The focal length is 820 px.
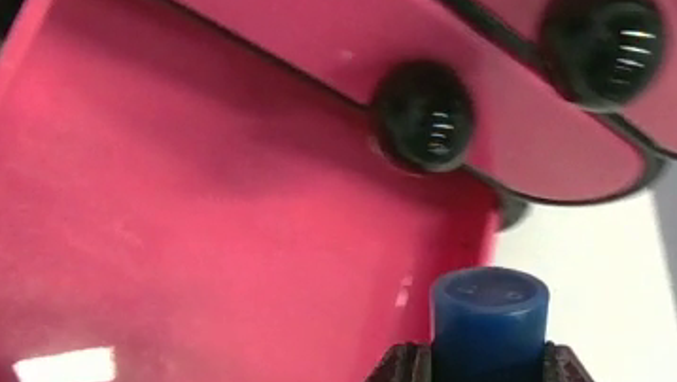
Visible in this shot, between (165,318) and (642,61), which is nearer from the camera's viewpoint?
(642,61)

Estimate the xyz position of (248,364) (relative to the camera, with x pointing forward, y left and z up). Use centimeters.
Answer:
(27.4, 2.8, -5.6)

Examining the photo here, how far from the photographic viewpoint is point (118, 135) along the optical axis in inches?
10.40

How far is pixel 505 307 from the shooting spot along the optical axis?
0.13 metres

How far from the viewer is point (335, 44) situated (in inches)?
8.76

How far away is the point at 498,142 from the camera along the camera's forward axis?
0.26 meters

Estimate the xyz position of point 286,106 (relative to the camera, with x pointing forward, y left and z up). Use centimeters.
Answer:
(30.1, 1.7, 2.9)

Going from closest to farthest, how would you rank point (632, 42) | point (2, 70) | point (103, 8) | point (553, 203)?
point (632, 42) → point (2, 70) → point (103, 8) → point (553, 203)

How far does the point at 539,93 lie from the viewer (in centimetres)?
22.9

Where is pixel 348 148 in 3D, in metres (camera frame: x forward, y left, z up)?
(0.314, -0.005, 0.016)

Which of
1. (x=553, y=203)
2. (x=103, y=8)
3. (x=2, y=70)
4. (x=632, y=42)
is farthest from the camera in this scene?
(x=553, y=203)

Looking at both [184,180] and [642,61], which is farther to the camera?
[184,180]

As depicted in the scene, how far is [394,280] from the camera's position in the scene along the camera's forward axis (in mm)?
318

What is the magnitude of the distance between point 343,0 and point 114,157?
95mm

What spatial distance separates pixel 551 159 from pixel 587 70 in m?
0.09

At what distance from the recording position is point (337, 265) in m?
0.30

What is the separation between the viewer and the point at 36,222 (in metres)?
0.24

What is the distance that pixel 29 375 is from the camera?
234mm

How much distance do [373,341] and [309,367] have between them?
30mm

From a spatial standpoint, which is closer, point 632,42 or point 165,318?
point 632,42

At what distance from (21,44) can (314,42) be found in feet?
0.23

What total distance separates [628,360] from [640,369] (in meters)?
0.01

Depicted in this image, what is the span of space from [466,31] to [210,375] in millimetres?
134
